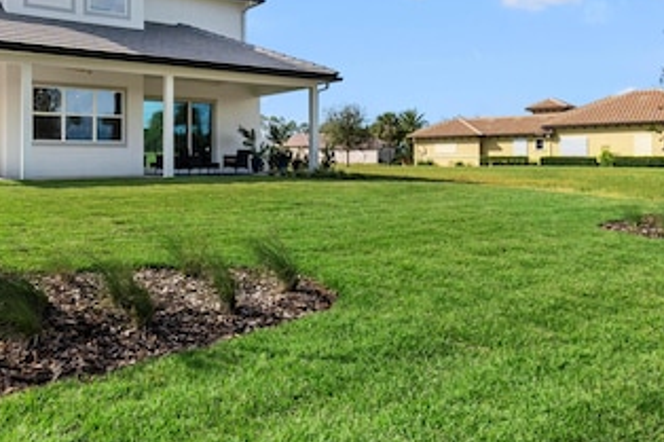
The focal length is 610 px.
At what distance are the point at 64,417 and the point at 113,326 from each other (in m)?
1.27

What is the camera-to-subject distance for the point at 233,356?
12.2 ft

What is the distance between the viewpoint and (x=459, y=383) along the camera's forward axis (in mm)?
3545

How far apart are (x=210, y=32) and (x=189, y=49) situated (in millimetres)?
4214

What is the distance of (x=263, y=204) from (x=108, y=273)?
21.6 feet

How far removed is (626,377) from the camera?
384 cm

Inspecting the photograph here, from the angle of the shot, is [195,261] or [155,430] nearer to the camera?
[155,430]

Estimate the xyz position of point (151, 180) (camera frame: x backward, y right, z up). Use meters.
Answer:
(-14.76, -4.60, 1.02)

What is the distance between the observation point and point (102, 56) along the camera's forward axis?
14.3 m

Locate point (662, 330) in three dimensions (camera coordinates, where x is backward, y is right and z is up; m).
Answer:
(-4.79, 2.23, -0.74)

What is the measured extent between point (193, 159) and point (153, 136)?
5.40ft

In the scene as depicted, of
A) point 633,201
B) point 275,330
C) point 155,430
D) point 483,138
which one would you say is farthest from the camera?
point 483,138

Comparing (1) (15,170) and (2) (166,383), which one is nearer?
(2) (166,383)

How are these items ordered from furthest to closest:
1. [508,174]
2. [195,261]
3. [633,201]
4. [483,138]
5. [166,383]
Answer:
[483,138] → [508,174] → [633,201] → [195,261] → [166,383]

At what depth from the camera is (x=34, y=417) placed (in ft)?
9.10

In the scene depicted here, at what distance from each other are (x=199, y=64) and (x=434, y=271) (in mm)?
11921

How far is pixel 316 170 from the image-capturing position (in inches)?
758

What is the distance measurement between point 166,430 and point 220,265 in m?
2.08

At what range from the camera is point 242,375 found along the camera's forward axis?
11.3ft

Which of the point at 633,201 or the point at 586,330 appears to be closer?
the point at 586,330

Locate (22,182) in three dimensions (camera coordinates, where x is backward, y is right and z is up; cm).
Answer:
(-1311, -721, 87)

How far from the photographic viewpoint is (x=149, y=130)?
18868 mm

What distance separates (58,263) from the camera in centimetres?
490
